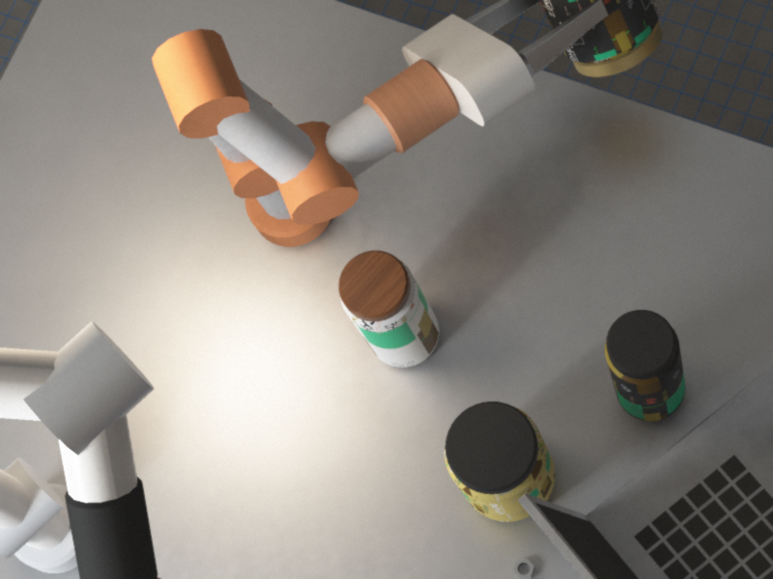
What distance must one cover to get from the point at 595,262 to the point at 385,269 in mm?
230

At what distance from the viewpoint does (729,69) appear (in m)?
2.621

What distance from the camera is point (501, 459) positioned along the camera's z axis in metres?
1.554

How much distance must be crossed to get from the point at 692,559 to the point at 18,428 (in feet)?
2.064

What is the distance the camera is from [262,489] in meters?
1.710

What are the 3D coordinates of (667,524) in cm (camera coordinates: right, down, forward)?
(23.9, 20.0, 162.1)

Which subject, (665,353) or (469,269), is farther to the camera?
(469,269)

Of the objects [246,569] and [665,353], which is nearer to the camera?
[665,353]

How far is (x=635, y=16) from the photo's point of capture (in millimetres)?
1596

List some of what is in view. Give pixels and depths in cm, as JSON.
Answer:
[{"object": "jar", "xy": [645, 365], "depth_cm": 152.5}]

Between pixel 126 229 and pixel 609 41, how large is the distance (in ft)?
1.665

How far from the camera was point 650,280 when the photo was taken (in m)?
1.703

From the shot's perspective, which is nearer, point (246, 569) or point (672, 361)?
point (672, 361)

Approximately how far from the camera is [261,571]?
66.44 inches

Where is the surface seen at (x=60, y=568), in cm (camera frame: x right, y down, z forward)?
(-29.1, 25.0, 170.3)

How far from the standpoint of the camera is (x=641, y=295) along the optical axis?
1700 mm

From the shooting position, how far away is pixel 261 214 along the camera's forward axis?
5.754 feet

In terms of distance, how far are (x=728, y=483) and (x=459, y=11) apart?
1.252 m
